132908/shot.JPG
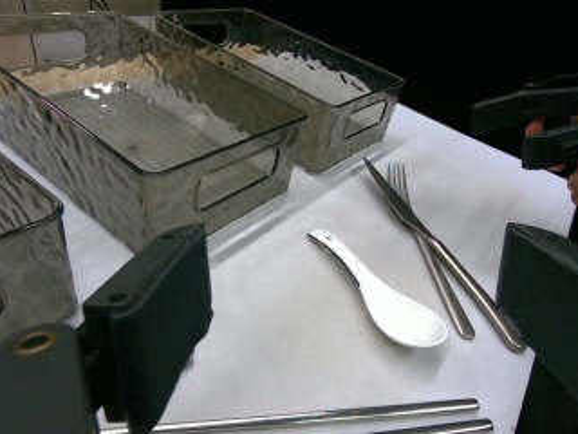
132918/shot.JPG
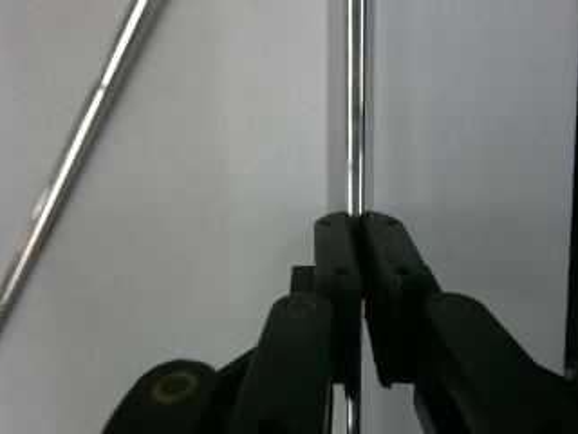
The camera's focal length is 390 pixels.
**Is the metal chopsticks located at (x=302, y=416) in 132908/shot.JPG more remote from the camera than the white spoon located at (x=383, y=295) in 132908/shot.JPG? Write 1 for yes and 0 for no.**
0

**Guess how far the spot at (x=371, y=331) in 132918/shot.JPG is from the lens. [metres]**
Somewhere near 0.086 metres.

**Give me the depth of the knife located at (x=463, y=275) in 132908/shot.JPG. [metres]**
0.310 metres from the camera.

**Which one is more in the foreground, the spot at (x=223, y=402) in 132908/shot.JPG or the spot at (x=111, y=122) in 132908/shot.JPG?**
The spot at (x=223, y=402) in 132908/shot.JPG is closer.

